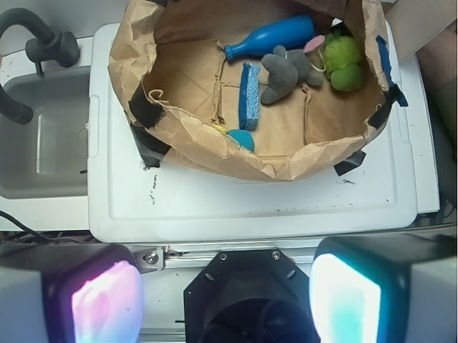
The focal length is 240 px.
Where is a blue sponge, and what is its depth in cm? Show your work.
Location: (249, 96)
Edge pixels: (239, 96), (259, 97)
Apparent size = sqrt((259 - 239)**2 + (97 - 96)**2) = 20 px
Real size ~ 2.3 cm
Distance = focal length * real size / apparent size = 240 * 2.3 / 20 = 27.6 cm
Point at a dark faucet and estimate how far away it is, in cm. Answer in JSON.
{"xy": [43, 42], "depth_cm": 28.3}
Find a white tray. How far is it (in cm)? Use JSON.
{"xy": [237, 208], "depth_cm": 28.0}
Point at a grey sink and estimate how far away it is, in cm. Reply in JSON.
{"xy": [43, 136], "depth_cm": 38.9}
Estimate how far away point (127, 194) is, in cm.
28.8
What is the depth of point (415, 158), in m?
0.279
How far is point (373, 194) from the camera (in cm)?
27.5
